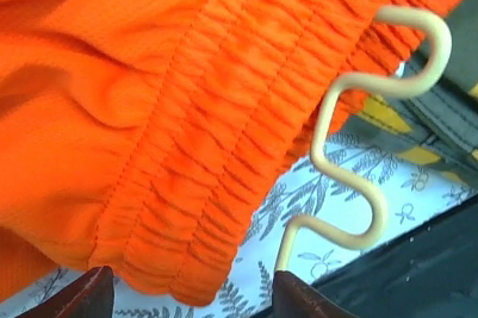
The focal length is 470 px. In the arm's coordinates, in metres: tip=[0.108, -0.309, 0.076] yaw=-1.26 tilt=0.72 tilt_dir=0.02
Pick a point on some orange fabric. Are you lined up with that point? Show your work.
Orange fabric: at (81, 101)
Going straight down, the gripper lands at: (185, 273)
Error right in the picture: about -0.032 m
Error up in the picture: about 0.055 m
Picture right, in the arm's axes = (cos(yaw), sin(yaw)) = (cos(-1.26), sin(-1.26)) = (0.306, -0.952)
Picture up, in the arm's axes = (-sin(yaw), cos(yaw)) = (0.952, 0.306)
Move = error right * picture right + error up * picture up = -0.032 * (0.306, -0.952) + 0.055 * (0.952, 0.306) = (0.043, 0.047) m
New position = tip + move = (0.108, -0.309) + (0.043, 0.047) = (0.151, -0.262) m
Length of the move = sqrt(0.043^2 + 0.047^2) = 0.064 m
Lined up (within 0.02 m)? 0.064 >= 0.02, so no
